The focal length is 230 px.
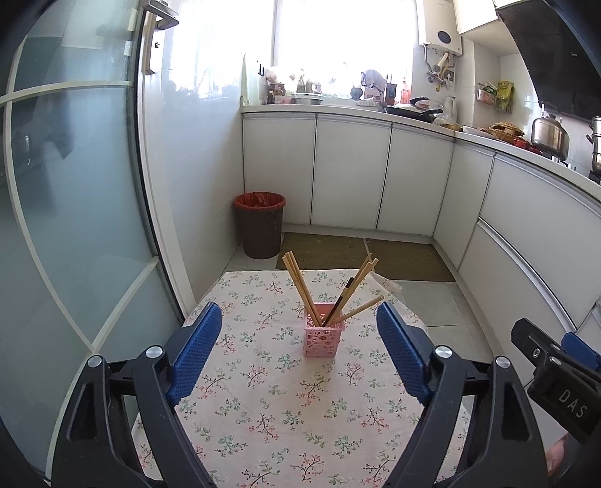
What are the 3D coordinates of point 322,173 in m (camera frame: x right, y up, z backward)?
(0.123, 0.392, -1.224)

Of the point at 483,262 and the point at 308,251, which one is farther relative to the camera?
the point at 308,251

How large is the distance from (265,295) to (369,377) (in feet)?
1.13

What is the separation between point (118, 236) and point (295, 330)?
431mm

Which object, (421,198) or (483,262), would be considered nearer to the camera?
(483,262)

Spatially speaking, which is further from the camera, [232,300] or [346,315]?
[232,300]

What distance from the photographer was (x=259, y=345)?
48.1 cm

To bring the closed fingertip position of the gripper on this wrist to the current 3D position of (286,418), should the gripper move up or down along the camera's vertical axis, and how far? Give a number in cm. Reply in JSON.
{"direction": "down", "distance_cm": 28.1}

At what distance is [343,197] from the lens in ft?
4.22

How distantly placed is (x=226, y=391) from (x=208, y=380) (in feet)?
0.15

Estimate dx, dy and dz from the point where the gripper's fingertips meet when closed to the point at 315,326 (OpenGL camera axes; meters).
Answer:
(0.031, -0.131, -0.325)

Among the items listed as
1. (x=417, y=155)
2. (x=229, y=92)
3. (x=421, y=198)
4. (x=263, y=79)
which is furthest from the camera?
(x=263, y=79)

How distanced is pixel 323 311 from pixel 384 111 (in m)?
1.43

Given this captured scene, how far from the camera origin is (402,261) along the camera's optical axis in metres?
1.24

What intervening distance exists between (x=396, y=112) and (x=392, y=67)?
634 mm

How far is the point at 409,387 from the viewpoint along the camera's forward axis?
7.1cm

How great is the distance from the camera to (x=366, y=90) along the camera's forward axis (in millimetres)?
1383

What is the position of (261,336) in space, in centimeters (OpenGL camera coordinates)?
(-9.0, -21.2, -50.1)

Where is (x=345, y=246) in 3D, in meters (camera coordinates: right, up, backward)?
(0.263, -0.009, -1.349)

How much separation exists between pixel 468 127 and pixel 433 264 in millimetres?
940

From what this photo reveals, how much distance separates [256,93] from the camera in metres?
1.17

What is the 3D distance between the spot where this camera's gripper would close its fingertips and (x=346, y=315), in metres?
0.30

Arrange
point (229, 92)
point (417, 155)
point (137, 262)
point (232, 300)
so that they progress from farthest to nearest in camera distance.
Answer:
point (417, 155) > point (229, 92) > point (232, 300) > point (137, 262)

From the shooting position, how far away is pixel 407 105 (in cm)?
114.6

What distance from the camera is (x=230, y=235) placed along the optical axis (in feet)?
3.83

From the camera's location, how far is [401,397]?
0.36 meters

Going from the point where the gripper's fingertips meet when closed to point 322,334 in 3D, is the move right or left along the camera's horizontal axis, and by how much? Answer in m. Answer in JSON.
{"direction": "right", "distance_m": 0.043}
